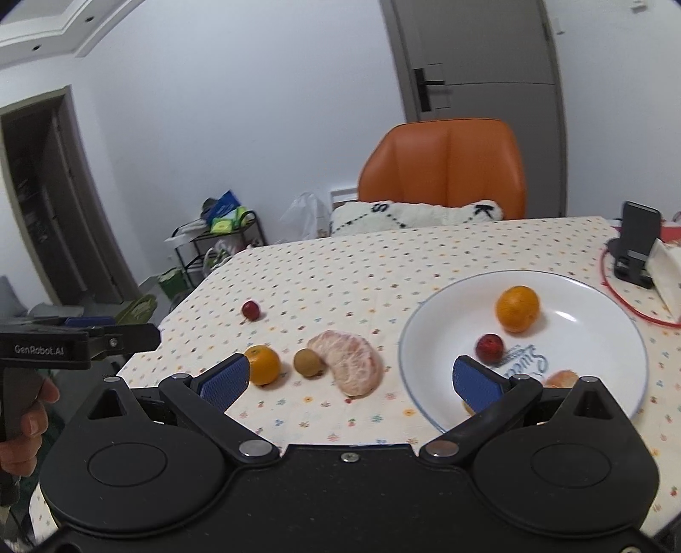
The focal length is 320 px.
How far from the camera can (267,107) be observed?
1.598m

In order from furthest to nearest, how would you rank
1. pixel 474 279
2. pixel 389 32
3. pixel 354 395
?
pixel 389 32, pixel 474 279, pixel 354 395

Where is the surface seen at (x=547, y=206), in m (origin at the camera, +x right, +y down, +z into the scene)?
(1.138, -0.431, 1.540)

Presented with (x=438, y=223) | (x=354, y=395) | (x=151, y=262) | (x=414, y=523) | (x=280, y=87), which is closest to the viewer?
(x=414, y=523)

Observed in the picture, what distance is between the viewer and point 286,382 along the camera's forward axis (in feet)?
0.939

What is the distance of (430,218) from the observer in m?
0.739

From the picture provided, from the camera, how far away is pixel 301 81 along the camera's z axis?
1.488 meters

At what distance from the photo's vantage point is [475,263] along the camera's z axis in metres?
0.397

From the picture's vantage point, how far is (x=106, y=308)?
2.394 meters

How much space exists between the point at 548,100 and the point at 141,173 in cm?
274.9

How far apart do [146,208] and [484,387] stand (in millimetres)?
2704

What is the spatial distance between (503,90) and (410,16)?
0.611 m

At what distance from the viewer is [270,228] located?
6.610ft

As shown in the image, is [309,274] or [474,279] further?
[309,274]

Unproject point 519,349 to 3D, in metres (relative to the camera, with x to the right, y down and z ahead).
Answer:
(0.149, 0.060, 0.248)

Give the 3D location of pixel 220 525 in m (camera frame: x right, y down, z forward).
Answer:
(-0.020, 0.038, 0.035)

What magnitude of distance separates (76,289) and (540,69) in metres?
4.427

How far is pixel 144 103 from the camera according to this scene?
1.654m

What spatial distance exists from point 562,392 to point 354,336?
22.3cm

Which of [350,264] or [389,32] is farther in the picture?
[389,32]

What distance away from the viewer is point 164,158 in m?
1.867

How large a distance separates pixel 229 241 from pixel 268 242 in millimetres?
286

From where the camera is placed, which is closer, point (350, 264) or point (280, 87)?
point (350, 264)
